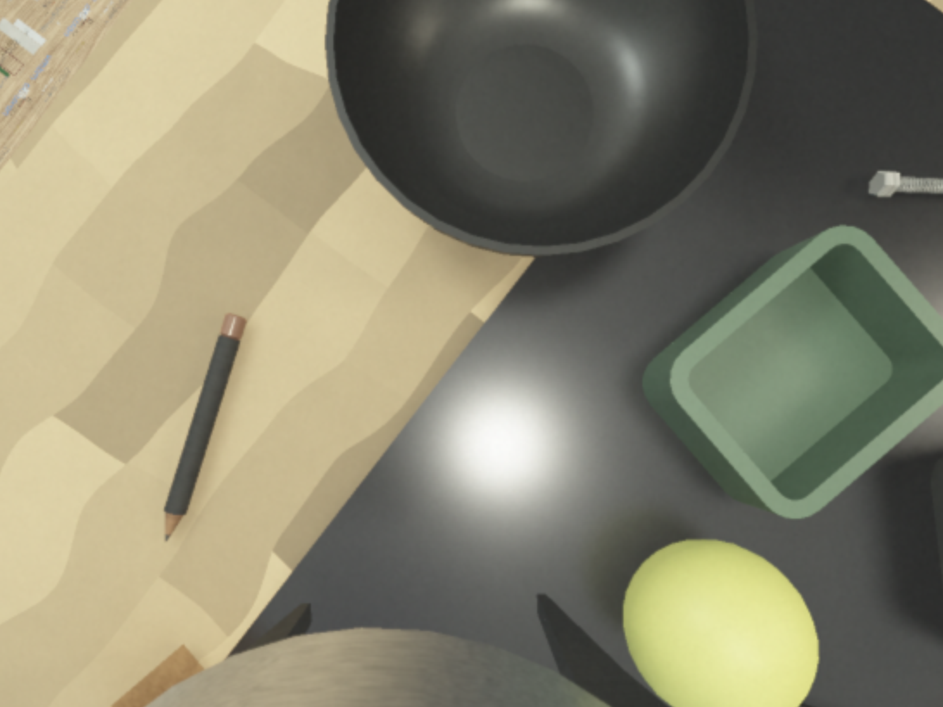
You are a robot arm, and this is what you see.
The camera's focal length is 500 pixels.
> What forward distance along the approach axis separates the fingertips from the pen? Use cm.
7.0 cm
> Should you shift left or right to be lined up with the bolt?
right
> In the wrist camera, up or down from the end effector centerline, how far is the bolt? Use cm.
15.0 cm up
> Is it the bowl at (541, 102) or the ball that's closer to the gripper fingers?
the ball
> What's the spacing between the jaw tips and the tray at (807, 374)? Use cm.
18.9 cm
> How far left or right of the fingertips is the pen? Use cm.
9.8 cm left
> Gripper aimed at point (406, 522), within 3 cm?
yes
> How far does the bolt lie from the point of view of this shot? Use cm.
21.3 cm
